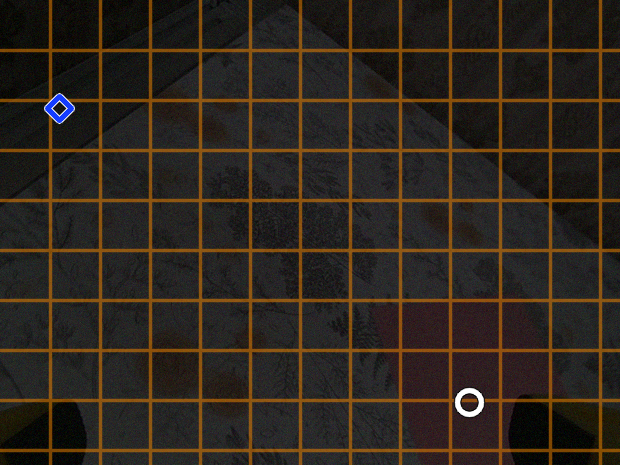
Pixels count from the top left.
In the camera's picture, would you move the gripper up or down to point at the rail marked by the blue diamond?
up

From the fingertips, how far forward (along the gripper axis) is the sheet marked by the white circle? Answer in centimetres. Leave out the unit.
19.6

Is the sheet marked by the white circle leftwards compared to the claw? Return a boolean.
False

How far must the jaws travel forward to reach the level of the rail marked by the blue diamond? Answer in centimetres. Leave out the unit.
29.1

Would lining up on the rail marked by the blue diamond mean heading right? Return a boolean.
False

